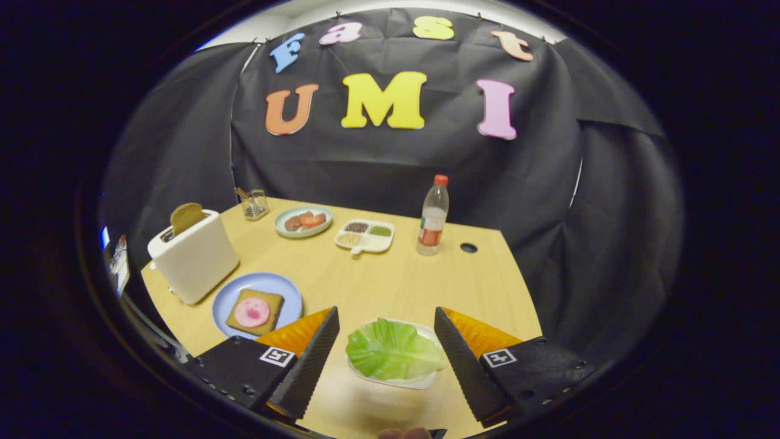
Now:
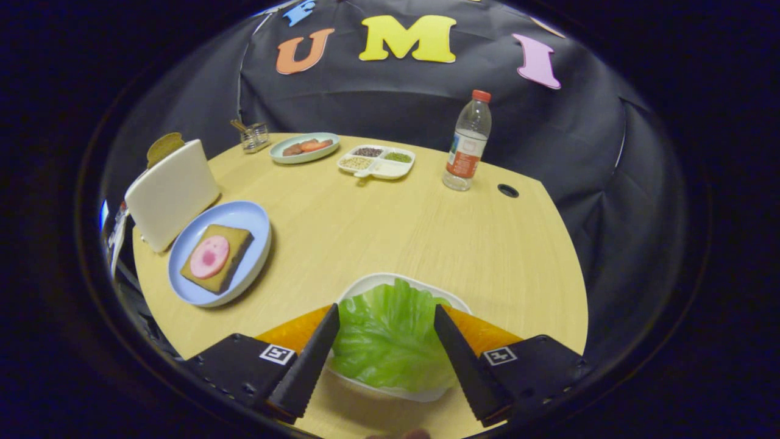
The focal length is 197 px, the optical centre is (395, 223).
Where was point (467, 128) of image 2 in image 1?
[431, 206]
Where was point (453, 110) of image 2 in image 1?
[423, 177]
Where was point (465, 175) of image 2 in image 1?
[432, 244]
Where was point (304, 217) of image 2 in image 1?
[319, 286]
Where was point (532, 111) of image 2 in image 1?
[492, 168]
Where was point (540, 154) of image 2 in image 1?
[502, 204]
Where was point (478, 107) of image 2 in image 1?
[438, 189]
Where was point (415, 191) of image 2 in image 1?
[396, 260]
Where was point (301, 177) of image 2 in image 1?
[306, 250]
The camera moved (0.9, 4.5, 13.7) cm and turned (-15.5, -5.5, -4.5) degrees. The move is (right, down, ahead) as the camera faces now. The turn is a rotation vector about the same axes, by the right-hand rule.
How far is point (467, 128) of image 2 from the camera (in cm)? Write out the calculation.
Match in image 1: (431, 206)
Lens distortion: too large to triangulate
Estimated depth ~ 29.2 cm
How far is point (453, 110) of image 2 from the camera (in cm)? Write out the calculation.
Match in image 1: (423, 177)
Lens distortion: too large to triangulate
Estimated depth ~ 53.7 cm
